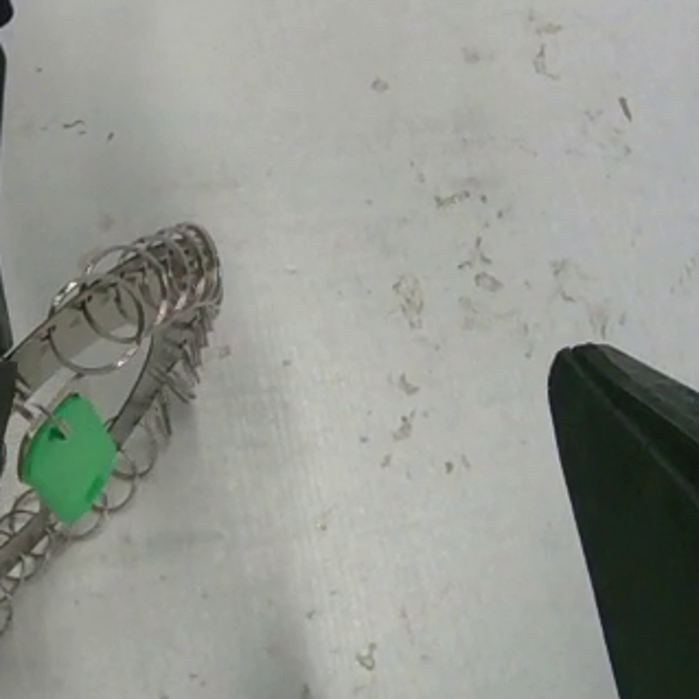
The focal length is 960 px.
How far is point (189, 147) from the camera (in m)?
0.391
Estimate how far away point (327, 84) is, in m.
0.412
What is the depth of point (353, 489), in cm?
33.4
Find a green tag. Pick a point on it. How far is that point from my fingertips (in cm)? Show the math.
Where the fingertips would meet: pixel (276, 365), depth ≈ 14.9 cm
Green tag: pixel (66, 467), depth ≈ 21.4 cm
Forward = object depth - fingertip depth = 21.4 - 14.9 = 6.5 cm
Right of the fingertips ≈ -4.8 cm
Down from the fingertips ≈ 3.1 cm
Distance = √(forward² + right² + down²) = √(6.5² + (-4.8)² + 3.1²) = 8.7 cm
